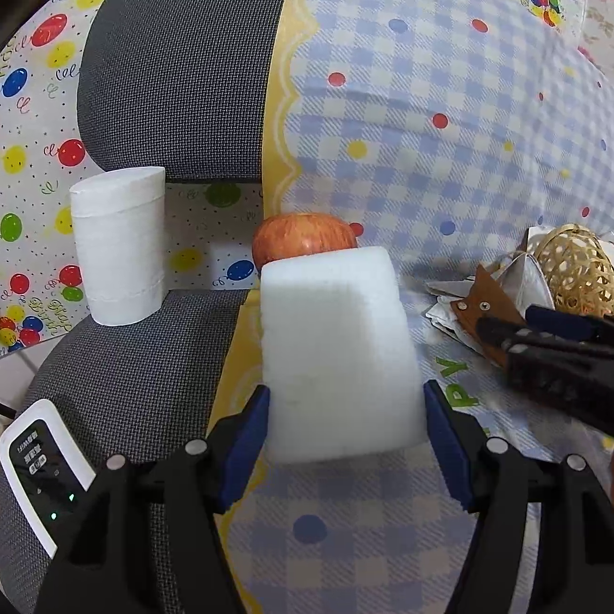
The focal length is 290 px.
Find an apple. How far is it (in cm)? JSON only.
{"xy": [287, 235], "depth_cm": 19.2}
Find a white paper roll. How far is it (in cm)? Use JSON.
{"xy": [116, 208], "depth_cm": 12.5}
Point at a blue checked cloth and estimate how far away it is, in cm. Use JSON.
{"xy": [531, 141], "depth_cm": 19.7}
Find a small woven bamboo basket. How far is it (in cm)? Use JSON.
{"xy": [584, 282], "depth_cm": 17.8}
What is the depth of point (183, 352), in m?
0.166
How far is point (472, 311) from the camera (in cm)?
20.9
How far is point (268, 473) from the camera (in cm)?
12.5
